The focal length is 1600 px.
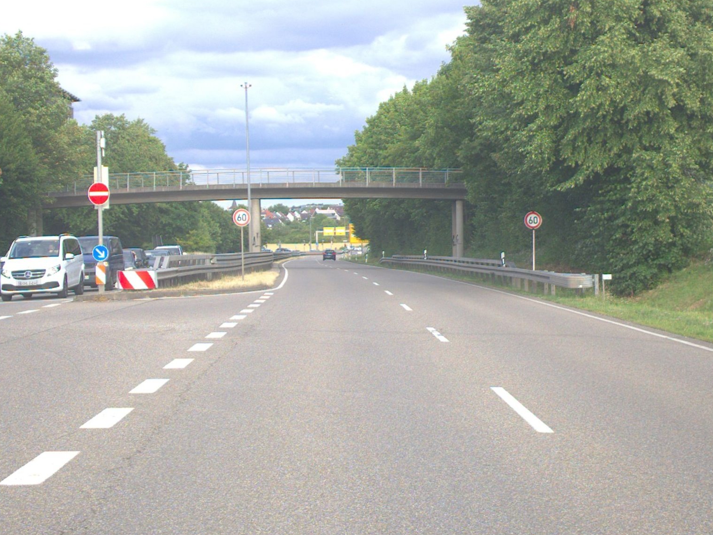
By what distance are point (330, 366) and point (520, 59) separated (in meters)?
29.9

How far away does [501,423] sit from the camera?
13.6 m

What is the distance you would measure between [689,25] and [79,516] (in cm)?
4116

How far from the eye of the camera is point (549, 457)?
11502mm

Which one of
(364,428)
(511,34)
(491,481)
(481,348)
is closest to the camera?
(491,481)

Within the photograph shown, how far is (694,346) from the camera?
23.6 meters

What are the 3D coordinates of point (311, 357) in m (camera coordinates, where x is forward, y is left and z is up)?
(20.84, 0.58, -1.17)

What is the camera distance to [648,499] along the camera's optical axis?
31.5 ft

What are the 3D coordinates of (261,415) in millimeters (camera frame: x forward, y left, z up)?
(14049, 836, -1288)

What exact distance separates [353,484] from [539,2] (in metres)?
38.9

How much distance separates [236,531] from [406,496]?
1.52 m

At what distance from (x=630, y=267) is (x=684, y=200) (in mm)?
2676

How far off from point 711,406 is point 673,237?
32210 millimetres

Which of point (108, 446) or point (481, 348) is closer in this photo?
point (108, 446)

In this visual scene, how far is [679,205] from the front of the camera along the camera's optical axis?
45974 millimetres

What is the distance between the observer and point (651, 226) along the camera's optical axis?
4721 cm

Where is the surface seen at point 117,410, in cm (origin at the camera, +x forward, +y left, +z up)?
(1440, 215, -128)

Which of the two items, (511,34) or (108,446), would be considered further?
(511,34)

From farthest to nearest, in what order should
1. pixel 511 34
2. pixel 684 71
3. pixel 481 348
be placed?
pixel 511 34, pixel 684 71, pixel 481 348

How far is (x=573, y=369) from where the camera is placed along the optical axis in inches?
763

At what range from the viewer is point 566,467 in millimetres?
10907

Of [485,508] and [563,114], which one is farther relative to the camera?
[563,114]

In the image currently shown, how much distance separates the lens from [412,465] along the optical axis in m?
11.0
